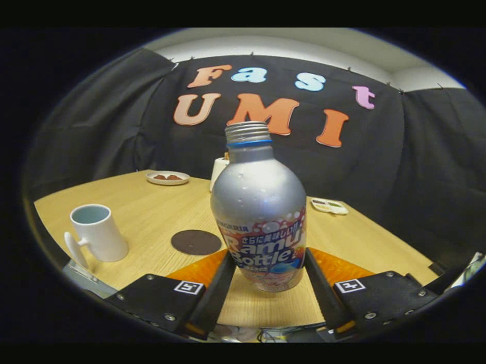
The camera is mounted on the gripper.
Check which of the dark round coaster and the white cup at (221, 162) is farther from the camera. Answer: the white cup
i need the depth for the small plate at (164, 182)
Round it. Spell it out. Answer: twenty-two inches
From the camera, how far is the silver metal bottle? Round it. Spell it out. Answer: four inches
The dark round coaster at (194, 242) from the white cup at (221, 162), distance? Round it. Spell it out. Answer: eighteen inches
